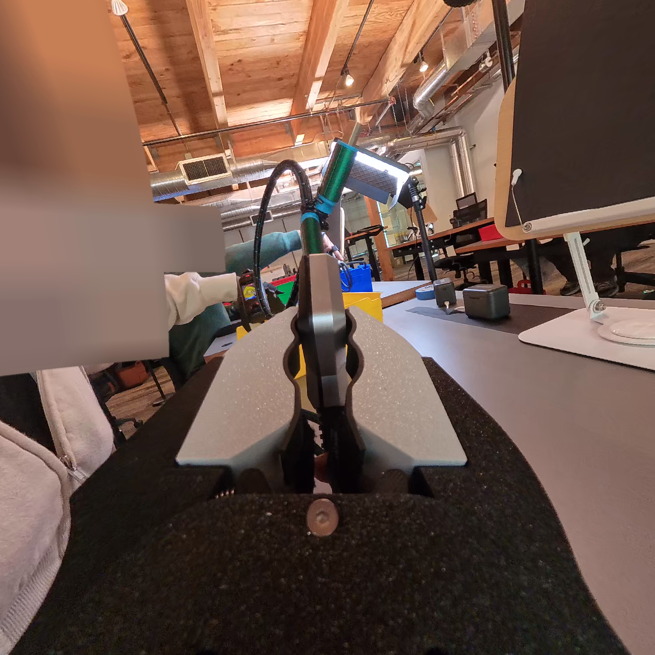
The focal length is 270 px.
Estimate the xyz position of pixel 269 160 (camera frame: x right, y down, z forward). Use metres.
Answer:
(-0.947, -2.724, 4.473)

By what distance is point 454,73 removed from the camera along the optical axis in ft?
11.154

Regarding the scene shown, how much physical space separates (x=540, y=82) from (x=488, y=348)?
0.363m

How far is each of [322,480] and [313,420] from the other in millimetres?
202

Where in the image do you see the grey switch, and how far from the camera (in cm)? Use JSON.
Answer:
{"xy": [324, 318], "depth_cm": 10.6}

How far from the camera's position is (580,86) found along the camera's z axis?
1.053 feet

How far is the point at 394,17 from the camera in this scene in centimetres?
331.4

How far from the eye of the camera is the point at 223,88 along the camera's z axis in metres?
3.645

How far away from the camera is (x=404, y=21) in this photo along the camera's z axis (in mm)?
3358

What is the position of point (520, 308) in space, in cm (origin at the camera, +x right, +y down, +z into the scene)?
(37.9, -3.7, 54.1)

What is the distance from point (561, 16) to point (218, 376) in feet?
1.868

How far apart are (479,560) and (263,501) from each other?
3.8cm

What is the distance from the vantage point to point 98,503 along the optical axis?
0.180 feet

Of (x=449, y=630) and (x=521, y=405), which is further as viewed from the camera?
(x=521, y=405)

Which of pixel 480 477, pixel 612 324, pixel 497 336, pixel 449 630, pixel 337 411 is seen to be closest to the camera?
pixel 449 630

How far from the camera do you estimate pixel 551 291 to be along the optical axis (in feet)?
8.012

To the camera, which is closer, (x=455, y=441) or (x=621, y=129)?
(x=455, y=441)

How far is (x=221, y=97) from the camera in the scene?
324.7 centimetres
